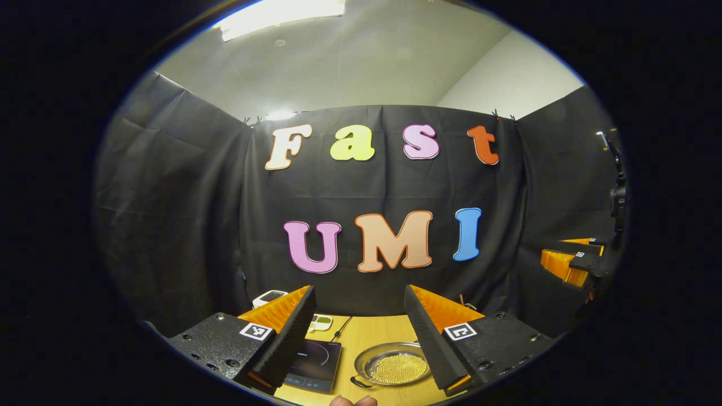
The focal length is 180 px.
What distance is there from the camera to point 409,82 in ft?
5.357

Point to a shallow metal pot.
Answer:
[393,365]

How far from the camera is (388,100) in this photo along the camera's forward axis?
2027 mm

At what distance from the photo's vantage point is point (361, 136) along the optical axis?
0.856 m

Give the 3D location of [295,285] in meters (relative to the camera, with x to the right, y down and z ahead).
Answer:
(-0.354, 0.482, 0.833)

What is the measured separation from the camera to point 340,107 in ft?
3.027

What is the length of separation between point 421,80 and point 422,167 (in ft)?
5.652

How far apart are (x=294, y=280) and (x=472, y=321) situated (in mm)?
956

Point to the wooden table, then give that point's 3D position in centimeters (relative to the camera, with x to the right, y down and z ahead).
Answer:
(366, 332), at (2.3, 66.9, 64.3)

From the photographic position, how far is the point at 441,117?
2.668 ft

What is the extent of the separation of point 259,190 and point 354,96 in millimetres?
1927

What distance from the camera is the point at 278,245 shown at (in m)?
0.861

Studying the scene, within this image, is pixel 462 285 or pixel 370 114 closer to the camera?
pixel 462 285

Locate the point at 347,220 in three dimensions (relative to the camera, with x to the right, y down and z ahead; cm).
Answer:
(-6.5, 7.5, 81.9)

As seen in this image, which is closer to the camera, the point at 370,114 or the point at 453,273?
the point at 453,273

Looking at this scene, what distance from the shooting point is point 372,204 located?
81.3 centimetres

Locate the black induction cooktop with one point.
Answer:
[313,361]

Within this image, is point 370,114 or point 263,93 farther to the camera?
point 263,93

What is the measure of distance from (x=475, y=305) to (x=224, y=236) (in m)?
1.503

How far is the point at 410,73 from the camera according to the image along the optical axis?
1482mm
